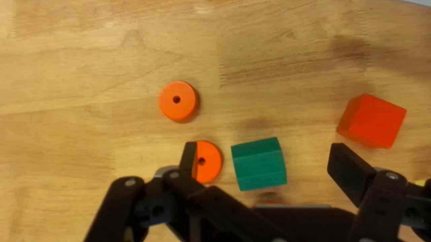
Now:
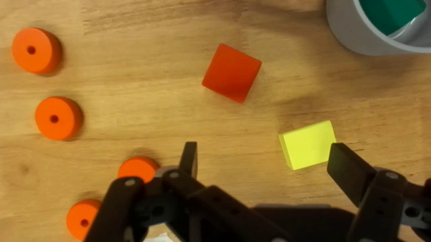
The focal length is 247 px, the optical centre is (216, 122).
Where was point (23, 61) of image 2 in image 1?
[167, 109]
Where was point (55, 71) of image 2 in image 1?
[191, 118]
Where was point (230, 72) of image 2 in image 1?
[377, 118]
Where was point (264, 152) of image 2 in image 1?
hidden
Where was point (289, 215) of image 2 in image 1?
on the gripper
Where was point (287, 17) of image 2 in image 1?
[411, 71]
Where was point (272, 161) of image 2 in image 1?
hidden
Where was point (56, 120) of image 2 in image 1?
hidden
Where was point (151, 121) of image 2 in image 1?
hidden
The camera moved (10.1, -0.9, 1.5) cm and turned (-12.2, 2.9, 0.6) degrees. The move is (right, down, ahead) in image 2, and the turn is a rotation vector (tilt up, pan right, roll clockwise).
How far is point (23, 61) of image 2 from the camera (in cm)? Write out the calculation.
Same point in image 1: (167, 109)
Lens distortion: small
Without the rotation = (167, 109) rotated by (12.2, -2.9, -0.6) degrees = (151, 55)
Shift in x = 151 - 23 = 128 px
Pixels from centre = 151 - 216 = -65 px
Depth = (focal length * move right - pixels from centre * move ahead) / shift = (247 * 10.1 - (-65) * 1.5) / 128 = (2494.7 - (-97.5)) / 128 = 2592.2 / 128 = 20.3 cm
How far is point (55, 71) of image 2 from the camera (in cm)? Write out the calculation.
Same point in image 1: (191, 118)
Lens distortion: small
Without the rotation = (191, 118) rotated by (12.2, -2.9, -0.6) degrees = (177, 65)
Shift in x = 177 - 55 = 122 px
Pixels from centre = 177 - 216 = -39 px
Depth = (focal length * move right - pixels from centre * move ahead) / shift = (247 * 10.1 - (-39) * 1.5) / 122 = (2494.7 - (-58.5)) / 122 = 2553.2 / 122 = 20.9 cm
